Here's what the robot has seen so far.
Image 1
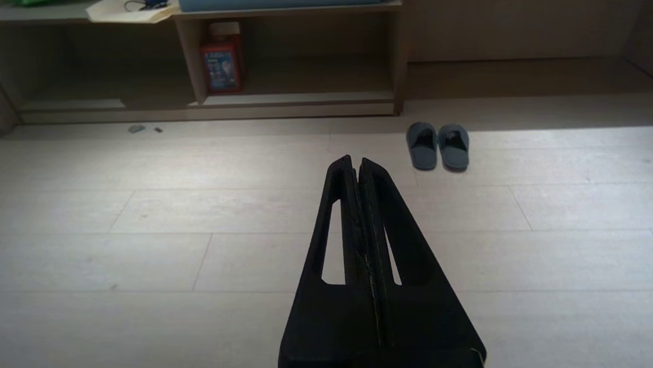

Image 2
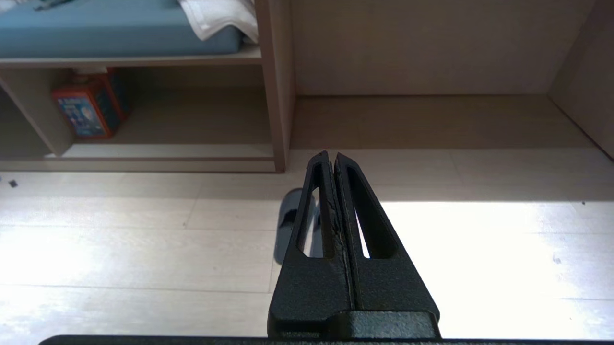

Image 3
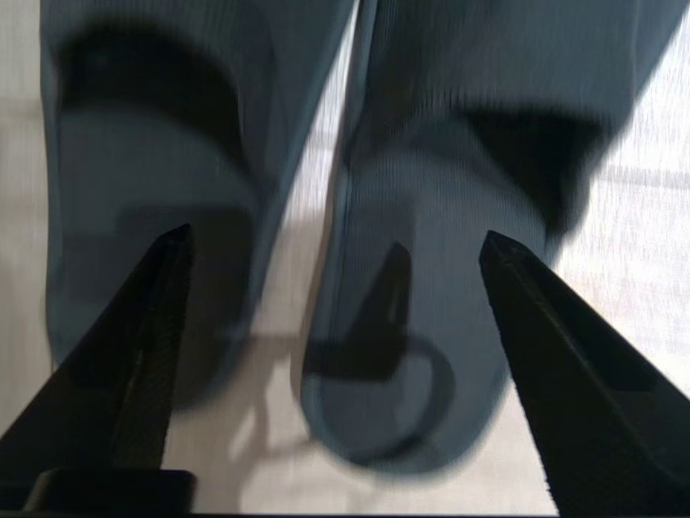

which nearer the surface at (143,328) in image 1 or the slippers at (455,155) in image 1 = The surface at (143,328) in image 1.
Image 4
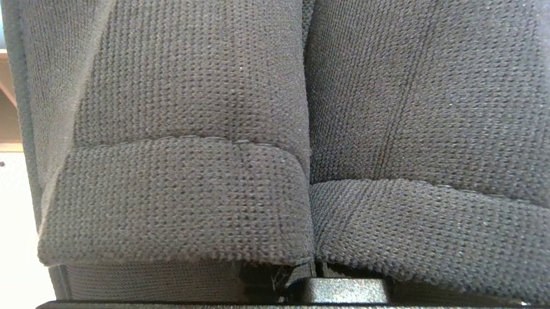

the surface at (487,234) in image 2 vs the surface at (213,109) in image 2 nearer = The surface at (487,234) in image 2.
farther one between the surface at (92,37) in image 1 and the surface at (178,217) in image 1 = The surface at (92,37) in image 1.
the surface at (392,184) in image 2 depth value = 104.9 cm.
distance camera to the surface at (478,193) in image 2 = 100.6 cm.
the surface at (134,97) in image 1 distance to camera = 160.1 cm.
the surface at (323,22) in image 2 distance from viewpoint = 124.1 cm.
